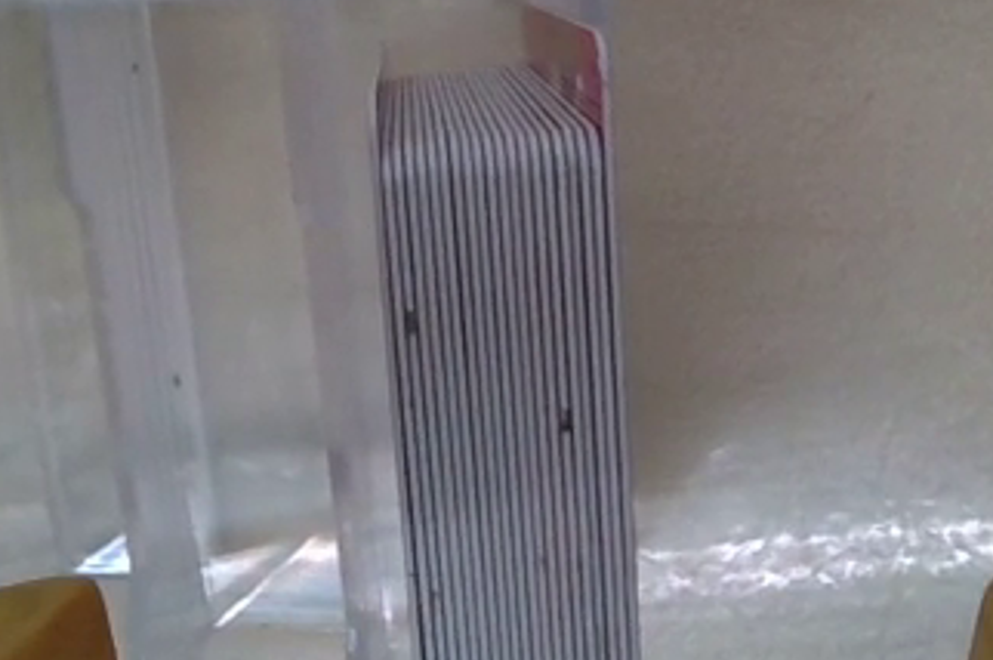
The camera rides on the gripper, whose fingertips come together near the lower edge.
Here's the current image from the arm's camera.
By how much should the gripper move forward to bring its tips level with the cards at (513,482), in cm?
1 cm.
